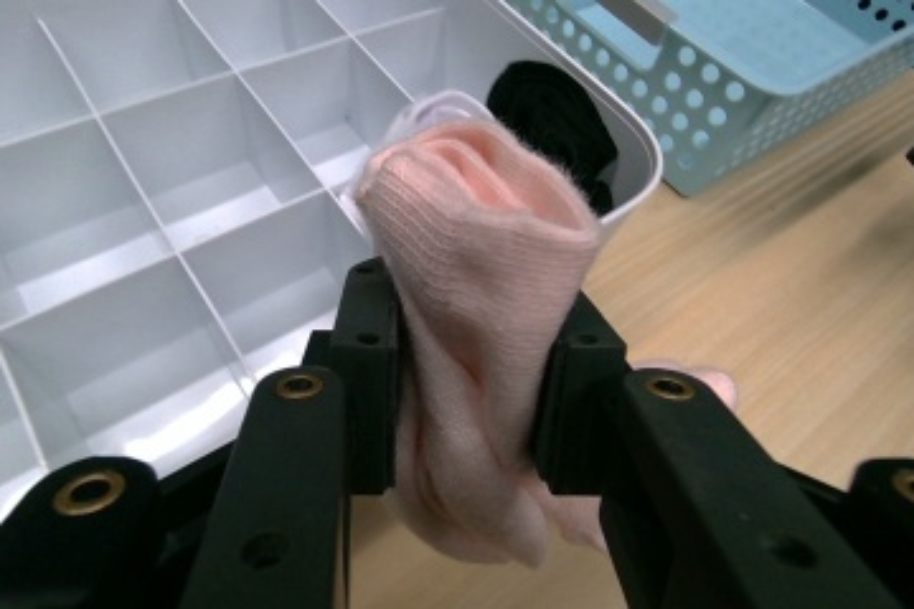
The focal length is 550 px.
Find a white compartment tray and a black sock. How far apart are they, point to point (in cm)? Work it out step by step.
White compartment tray: at (31, 201), depth ≈ 23.5 cm
Black sock: at (552, 107), depth ≈ 23.4 cm
Difference in the image plane ≈ 22.7 cm
Depth difference = 23.5 - 23.4 = 0.1 cm
Total distance = √(difference in the image plane² + depth difference²) = √(22.7² + 0.1²) = 22.7 cm
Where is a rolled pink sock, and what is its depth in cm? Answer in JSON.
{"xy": [476, 293], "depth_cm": 8.0}
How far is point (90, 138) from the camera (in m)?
0.229
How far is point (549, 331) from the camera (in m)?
0.082
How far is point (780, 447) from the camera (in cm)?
24.7
